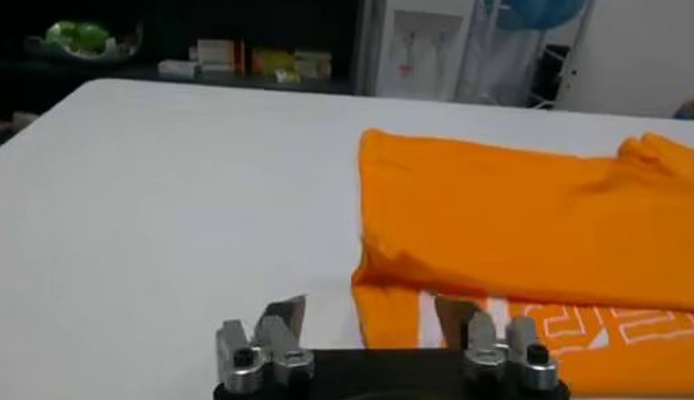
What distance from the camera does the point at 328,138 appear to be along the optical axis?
483mm

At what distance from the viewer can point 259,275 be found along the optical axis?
11.50 inches

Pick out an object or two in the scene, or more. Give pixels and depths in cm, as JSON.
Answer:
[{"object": "shirt", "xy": [568, 233], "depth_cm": 36.4}]

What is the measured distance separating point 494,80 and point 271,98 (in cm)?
164.8

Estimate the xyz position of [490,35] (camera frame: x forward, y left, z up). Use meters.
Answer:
(1.563, -0.506, 0.579)

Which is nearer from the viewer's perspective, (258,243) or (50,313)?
(50,313)

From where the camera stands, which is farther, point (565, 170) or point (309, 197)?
point (565, 170)

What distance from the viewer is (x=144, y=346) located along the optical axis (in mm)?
238

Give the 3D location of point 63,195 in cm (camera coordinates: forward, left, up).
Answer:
(34.8, 22.1, 0.3)

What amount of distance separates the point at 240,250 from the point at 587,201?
0.321m

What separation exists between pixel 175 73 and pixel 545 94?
1.453 metres

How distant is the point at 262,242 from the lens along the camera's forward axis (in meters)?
0.322

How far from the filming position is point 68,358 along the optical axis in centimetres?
22.6

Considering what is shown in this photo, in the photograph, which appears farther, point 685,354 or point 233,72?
point 233,72

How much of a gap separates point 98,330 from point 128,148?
0.751ft

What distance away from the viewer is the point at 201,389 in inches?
8.61

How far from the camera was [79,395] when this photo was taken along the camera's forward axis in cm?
21.1

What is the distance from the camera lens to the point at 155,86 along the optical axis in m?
0.565
